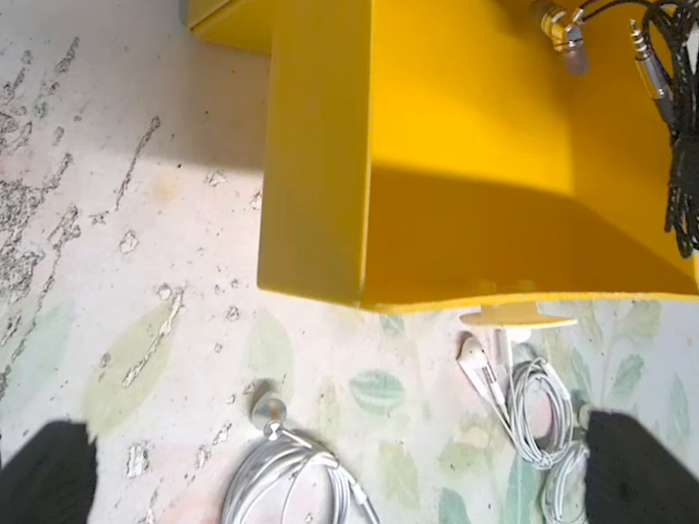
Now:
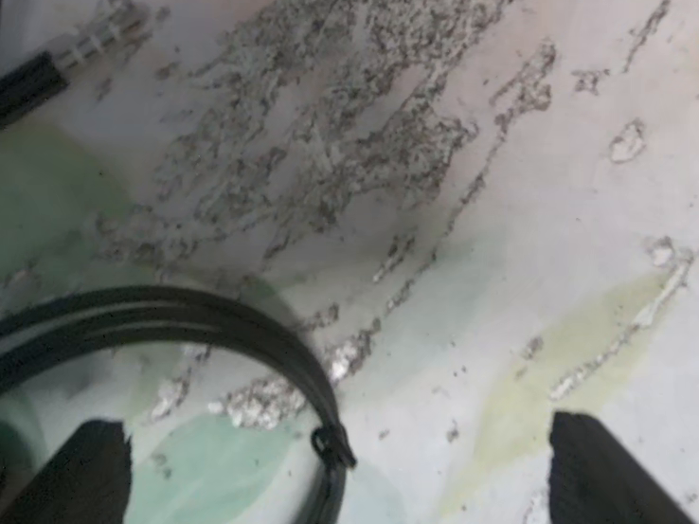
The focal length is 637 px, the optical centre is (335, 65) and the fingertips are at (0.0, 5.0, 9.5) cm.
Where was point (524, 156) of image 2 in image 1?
[73, 261]
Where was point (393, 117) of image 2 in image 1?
out of view
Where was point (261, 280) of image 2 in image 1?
out of view
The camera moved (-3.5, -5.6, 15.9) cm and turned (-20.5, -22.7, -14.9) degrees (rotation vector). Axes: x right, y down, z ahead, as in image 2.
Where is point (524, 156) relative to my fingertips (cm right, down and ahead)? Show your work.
Same point in image 1: (73, 261)
Lens distortion: small
With the camera's turn undone = (73, 261) rotated by (20.5, 22.7, 14.9) degrees = (334, -14)
Parallax in x = 334 − 524 = -190 px
Pixels from centre = 334 − 335 = -1 px
Depth = (focal length × move right − pixels from centre × move ahead) ÷ parallax = (637 × (-3.5) − (-1) × 15.9) ÷ (-190) = (-2229.5 − (-15.9)) ÷ (-190) = -2213.6 ÷ (-190) = 11.7 cm
Right of the camera = (x − centre x) × depth ÷ focal length = (524 − 335) × 11.7 ÷ 637 = 3.5 cm
Down from the camera = (y − centre y) × depth ÷ focal length = (156 − 65) × 11.7 ÷ 637 = 1.7 cm
Offset = (right, down, depth) − fingertips = (3.5, 1.7, 11.7) − (0.0, 5.0, 9.5) = (3.5, -3.3, 2.2) cm
Between the fingers? no
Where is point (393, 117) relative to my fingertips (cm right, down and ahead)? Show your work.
Same point in image 1: out of view, so can't triangulate
Depth ≈ 11.1 cm
Right of the camera = (x − centre x) × depth ÷ focal length = (393 − 335) × 11.1 ÷ 637 = 1.0 cm
Down from the camera = (y − centre y) × depth ÷ focal length = (117 − 65) × 11.1 ÷ 637 = 0.9 cm
Offset = (right, down, depth) − fingertips = (1.0, 0.9, 11.1) − (0.0, 5.0, 9.5) = (1.0, -4.1, 1.6) cm
Between the fingers? no
